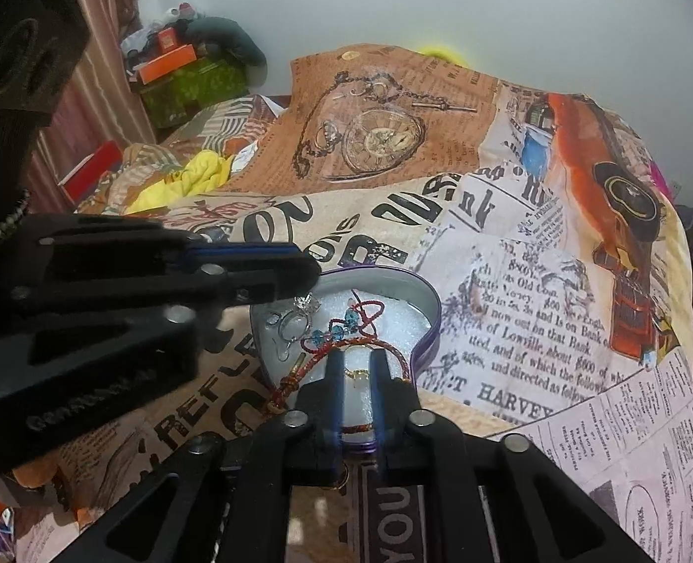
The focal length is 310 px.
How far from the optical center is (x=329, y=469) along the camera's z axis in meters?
0.066

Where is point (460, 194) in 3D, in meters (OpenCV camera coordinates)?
(0.102, -0.078, 0.254)

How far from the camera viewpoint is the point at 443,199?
253 mm

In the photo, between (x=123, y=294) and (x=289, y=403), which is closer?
(x=123, y=294)

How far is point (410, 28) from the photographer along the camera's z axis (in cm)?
90.6

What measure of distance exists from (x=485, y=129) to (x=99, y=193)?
96.6cm

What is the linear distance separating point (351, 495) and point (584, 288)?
7.98 inches

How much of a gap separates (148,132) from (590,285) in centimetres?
195.5

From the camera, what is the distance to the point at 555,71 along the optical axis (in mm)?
760

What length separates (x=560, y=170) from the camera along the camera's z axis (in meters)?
0.360

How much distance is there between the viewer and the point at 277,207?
0.896 feet

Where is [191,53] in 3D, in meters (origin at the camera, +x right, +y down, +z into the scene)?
(-0.710, -1.039, 0.976)

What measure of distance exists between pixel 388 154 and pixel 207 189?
1.049ft

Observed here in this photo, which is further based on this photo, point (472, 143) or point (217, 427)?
point (472, 143)

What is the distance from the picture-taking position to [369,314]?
168mm

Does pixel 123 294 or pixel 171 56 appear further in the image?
pixel 171 56

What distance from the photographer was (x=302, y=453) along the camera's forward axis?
0.069 metres
